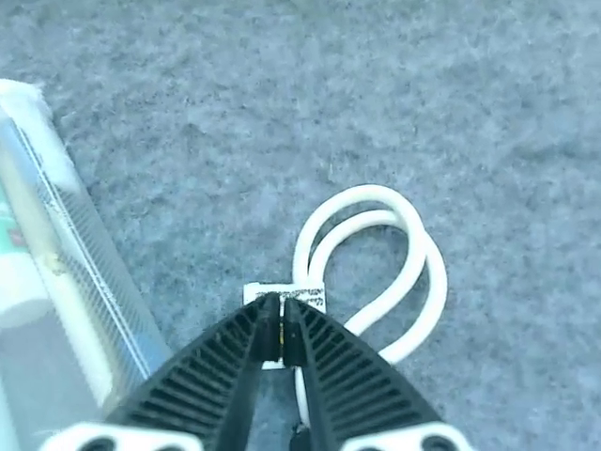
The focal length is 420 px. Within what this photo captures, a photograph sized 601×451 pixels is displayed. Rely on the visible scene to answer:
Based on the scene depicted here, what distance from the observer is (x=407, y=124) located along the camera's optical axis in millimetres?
172

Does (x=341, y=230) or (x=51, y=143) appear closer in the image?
(x=341, y=230)

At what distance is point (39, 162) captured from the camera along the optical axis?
0.562 feet

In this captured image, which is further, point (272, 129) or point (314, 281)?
point (272, 129)

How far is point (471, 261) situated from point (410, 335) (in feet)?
0.118

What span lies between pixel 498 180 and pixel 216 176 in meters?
0.111

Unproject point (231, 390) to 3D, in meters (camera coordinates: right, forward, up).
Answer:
(-0.017, 0.090, -0.035)

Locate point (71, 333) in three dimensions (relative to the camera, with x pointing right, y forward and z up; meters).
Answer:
(-0.090, 0.160, -0.040)

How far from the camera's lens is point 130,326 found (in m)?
0.160

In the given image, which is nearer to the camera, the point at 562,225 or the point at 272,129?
the point at 562,225

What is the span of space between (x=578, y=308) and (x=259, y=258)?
112 mm

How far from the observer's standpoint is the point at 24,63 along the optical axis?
21.3cm

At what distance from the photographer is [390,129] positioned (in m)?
0.172

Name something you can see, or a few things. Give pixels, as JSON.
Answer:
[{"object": "looped white cord", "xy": [372, 194]}]

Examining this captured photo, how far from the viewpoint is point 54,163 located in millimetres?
171

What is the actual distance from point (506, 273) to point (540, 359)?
0.029m

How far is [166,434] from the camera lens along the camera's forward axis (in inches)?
2.90

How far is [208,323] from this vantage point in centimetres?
15.7
